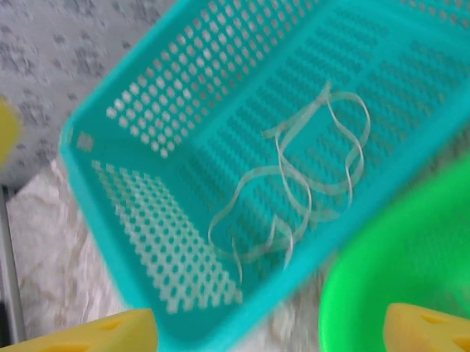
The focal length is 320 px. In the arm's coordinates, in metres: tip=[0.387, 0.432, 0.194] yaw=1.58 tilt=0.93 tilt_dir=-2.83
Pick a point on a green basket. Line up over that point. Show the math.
Green basket: at (448, 250)
Spot straight below the gripper: (326, 331)
Offset right in the picture ~ 0.065 m
Offset up in the picture ~ 0.042 m
Picture right, in the arm's axes = (cos(yaw), sin(yaw)) = (cos(1.58), sin(1.58)) = (-0.009, 1.000)
Picture up, in the arm's axes = (-sin(yaw), cos(yaw)) = (-1.000, -0.009)
Move = offset right * picture right + offset up * picture up = 0.065 * (-0.009, 1.000) + 0.042 * (-1.000, -0.009) = (-0.043, 0.065) m
Goal = tip + move = (0.387, 0.432) + (-0.043, 0.065) = (0.344, 0.497) m
Distance to move = sqrt((-0.043)**2 + 0.065**2) = 0.078 m
Lined up before the move (within 0.02 m)? 0.078 >= 0.02, so no
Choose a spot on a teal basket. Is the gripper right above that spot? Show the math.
Teal basket: at (159, 147)
Spot straight below the gripper: (326, 331)
Offset right in the picture ~ -0.177 m
Offset up in the picture ~ 0.193 m
Picture right, in the arm's axes = (cos(yaw), sin(yaw)) = (cos(1.58), sin(1.58)) = (-0.009, 1.000)
Picture up, in the arm's axes = (-sin(yaw), cos(yaw)) = (-1.000, -0.009)
Move = offset right * picture right + offset up * picture up = -0.177 * (-0.009, 1.000) + 0.193 * (-1.000, -0.009) = (-0.191, -0.179) m
Goal = tip + move = (0.387, 0.432) + (-0.191, -0.179) = (0.196, 0.253) m
Distance to move = sqrt((-0.191)**2 + (-0.179)**2) = 0.262 m
Lined up (within 0.02 m)? 0.262 >= 0.02, so no
